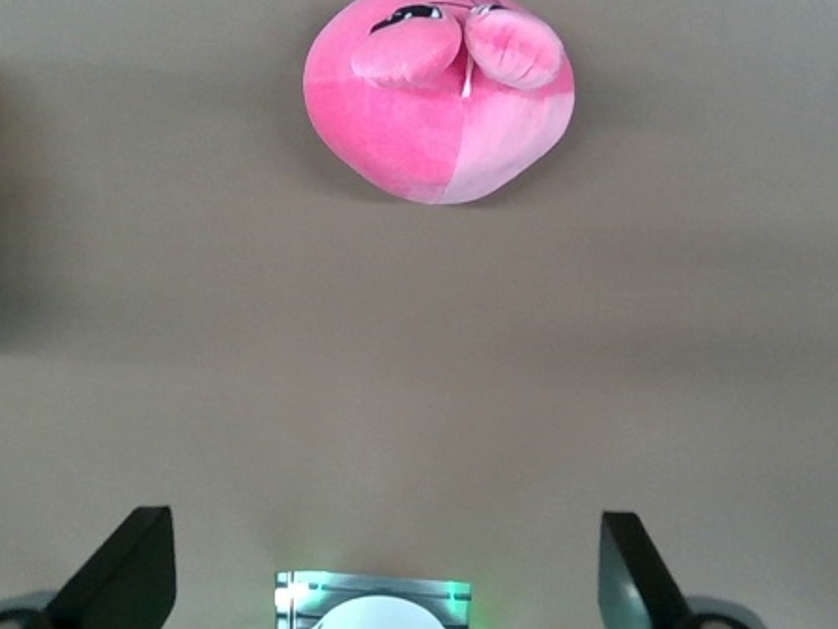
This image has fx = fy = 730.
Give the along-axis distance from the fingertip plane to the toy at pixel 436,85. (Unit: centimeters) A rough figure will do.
I'd say 26 centimeters.
